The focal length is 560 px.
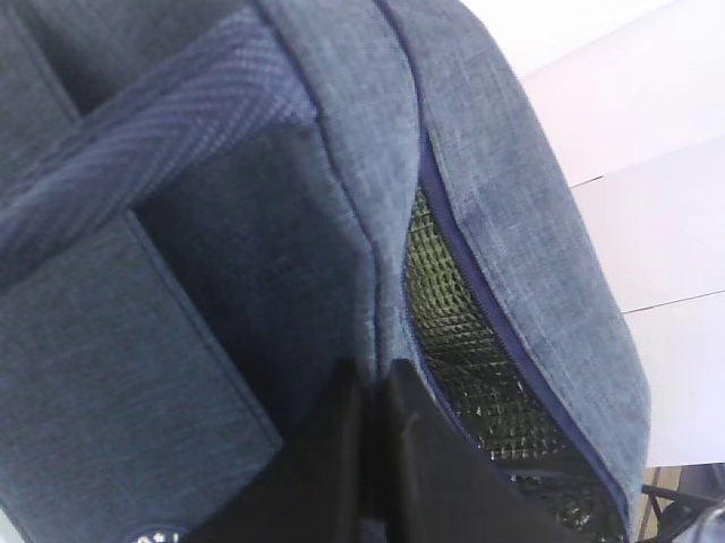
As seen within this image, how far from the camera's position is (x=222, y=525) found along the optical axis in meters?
0.064

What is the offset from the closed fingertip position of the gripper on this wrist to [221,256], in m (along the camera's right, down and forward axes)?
(-0.031, -0.035, -0.009)

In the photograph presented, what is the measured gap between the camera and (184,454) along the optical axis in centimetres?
11.0

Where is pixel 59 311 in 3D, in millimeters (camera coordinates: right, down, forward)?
(-57, 11, 106)

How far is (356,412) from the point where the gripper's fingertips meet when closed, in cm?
2.8

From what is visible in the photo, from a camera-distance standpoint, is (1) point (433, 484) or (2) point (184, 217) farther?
(2) point (184, 217)

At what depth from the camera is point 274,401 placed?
0.117 meters

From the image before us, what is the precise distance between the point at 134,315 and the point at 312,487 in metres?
0.052

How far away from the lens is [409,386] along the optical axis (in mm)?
101

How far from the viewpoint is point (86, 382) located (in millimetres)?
109

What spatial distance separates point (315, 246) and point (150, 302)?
0.033m

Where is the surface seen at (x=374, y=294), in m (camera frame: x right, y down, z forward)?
(0.002, 0.008, 0.105)

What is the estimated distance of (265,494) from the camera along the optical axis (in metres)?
0.071

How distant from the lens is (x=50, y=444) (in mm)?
114

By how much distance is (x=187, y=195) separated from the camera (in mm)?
107

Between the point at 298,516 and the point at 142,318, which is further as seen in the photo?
the point at 142,318

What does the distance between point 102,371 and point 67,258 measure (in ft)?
0.075

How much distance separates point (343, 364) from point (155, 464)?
4.2 cm

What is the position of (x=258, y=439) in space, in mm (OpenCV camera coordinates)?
(-20, 36, 108)

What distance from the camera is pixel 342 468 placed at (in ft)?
0.253

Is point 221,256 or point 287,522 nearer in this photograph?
point 287,522
